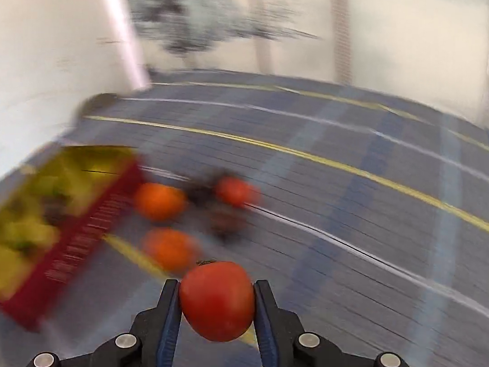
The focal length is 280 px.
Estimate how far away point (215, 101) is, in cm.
51.3
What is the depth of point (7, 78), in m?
1.132
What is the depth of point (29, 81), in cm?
125.1
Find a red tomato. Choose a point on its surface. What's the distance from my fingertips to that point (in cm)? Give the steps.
Where the fingertips would meet: at (218, 293), depth: about 12.9 cm
Red tomato: at (216, 292), depth: about 10.3 cm
Ahead = object depth - fingertip depth = 10.3 - 12.9 = -2.6 cm
Right of the fingertips: about -0.1 cm
Down from the fingertips: about -0.8 cm
Total distance = sqrt(ahead^2 + right^2 + down^2) = sqrt((-2.6)^2 + (-0.1)^2 + (-0.8)^2) = 2.7 cm
